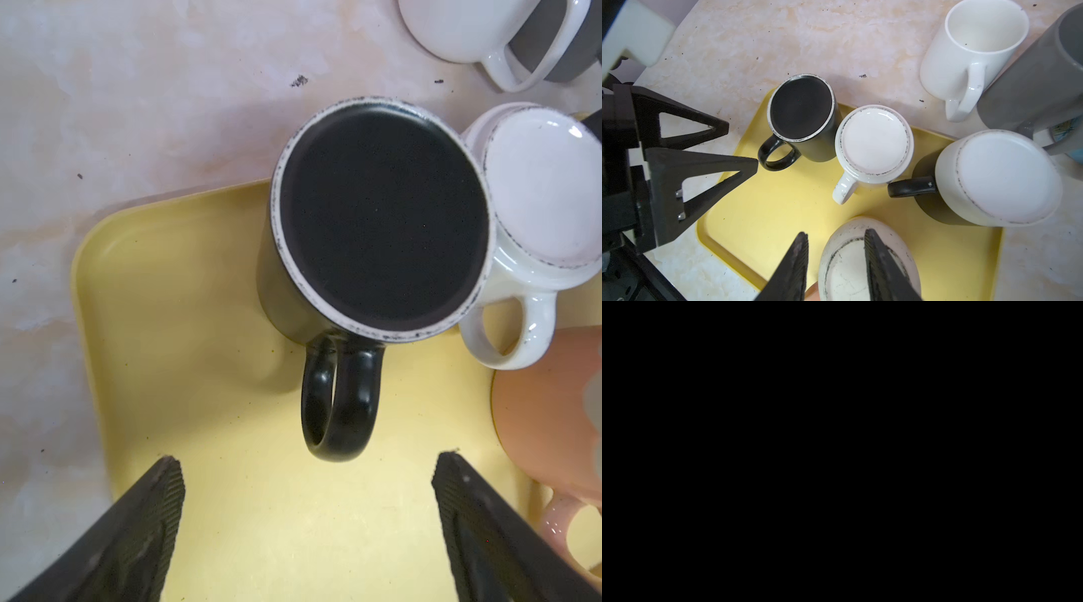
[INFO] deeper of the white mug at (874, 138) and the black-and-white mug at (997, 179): white mug
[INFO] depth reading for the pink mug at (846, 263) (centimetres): 13.7
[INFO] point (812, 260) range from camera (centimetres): 22.6
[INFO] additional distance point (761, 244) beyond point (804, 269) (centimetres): 15.9
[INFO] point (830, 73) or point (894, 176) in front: point (894, 176)
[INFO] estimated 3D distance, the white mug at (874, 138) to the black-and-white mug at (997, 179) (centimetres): 10.0
